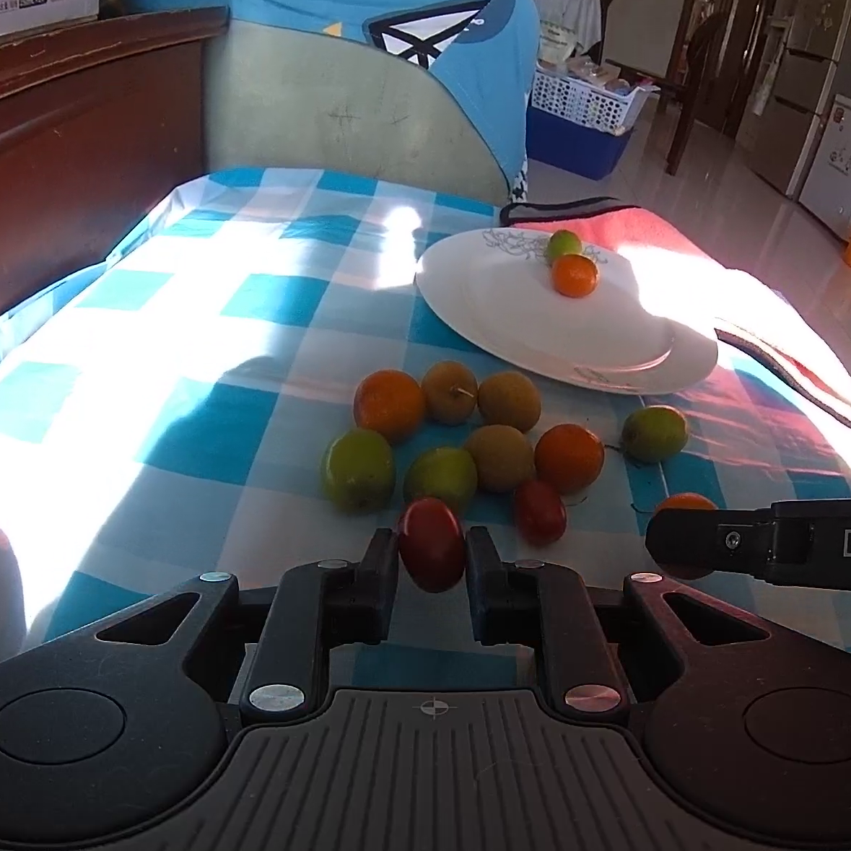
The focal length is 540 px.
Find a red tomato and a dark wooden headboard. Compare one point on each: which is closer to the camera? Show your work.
Red tomato: at (433, 552), depth ≈ 13.7 cm
Dark wooden headboard: at (8, 164), depth ≈ 21.2 cm
Depths: 13.7 < 21.2
Answer: red tomato
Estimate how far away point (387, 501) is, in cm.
20.9
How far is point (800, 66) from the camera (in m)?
2.164
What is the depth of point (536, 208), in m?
0.485
